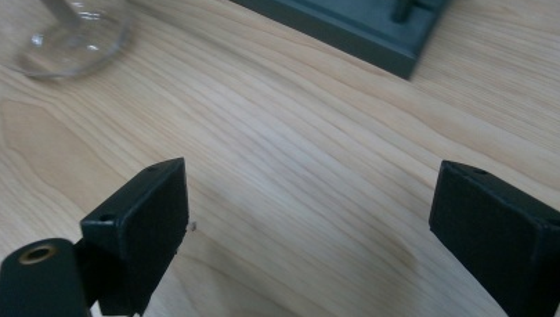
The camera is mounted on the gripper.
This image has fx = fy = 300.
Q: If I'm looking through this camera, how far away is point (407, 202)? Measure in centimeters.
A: That's 12.2 cm.
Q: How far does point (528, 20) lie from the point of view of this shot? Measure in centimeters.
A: Looks like 18.2 cm.
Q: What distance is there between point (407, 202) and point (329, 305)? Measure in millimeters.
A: approx 51 mm
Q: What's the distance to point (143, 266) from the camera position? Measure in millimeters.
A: Estimated at 68 mm.
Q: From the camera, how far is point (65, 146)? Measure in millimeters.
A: Point (65, 146) sits about 140 mm away.
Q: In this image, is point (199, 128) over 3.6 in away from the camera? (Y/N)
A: Y
